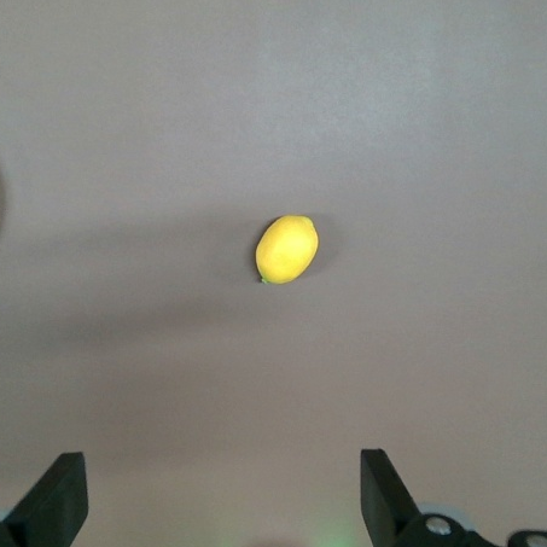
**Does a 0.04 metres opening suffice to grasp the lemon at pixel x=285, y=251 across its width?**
no

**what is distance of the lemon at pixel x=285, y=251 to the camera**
About 0.518 metres.

